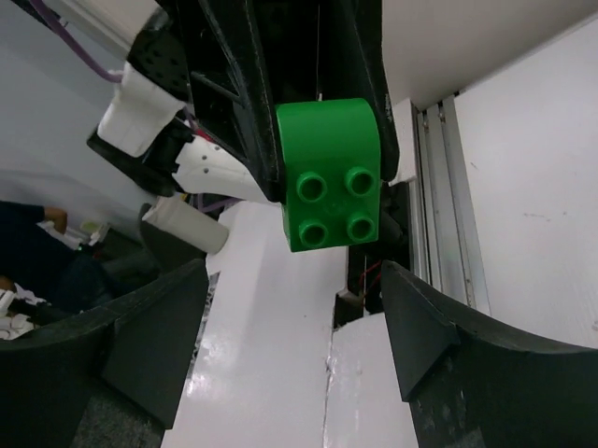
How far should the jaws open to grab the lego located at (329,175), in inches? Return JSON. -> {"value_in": 1.2}
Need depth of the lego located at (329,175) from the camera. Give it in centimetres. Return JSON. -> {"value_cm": 11.4}
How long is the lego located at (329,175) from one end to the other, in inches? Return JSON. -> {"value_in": 1.9}
